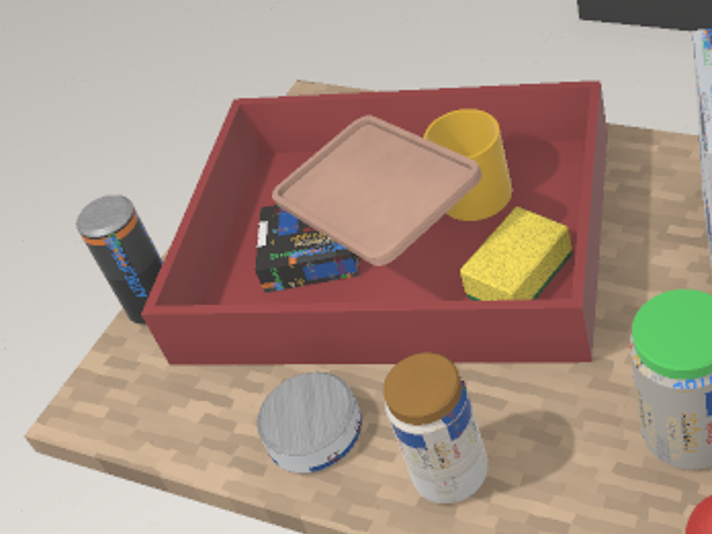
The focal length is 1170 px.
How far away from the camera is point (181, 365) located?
114.6 cm

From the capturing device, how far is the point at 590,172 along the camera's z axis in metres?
1.076

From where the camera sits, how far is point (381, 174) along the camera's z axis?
3.722ft

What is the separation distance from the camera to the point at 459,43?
2556mm

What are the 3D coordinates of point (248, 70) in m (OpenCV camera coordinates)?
(-0.243, -0.445, 2.672)

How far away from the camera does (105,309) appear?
225.7 centimetres

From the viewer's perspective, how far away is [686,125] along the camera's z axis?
2.205m

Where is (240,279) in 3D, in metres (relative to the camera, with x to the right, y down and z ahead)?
(-0.114, 0.011, 1.200)

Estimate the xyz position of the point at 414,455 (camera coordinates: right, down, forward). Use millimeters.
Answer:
(46, 144, 922)

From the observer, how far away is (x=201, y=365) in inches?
44.87

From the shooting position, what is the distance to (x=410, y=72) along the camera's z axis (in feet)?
8.291

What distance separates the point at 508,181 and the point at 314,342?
26.0 cm

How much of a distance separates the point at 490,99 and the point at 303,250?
24.8 centimetres

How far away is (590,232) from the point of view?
104.1 centimetres
